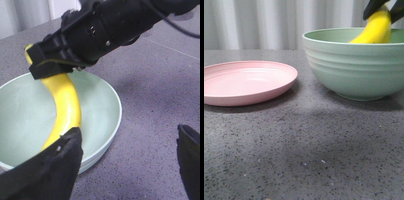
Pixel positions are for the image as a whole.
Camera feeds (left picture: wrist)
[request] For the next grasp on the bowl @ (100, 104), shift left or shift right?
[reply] left
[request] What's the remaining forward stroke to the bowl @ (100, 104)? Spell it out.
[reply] twenty-four centimetres
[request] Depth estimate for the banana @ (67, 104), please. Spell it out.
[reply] thirty centimetres
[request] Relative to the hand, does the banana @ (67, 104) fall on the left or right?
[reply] left
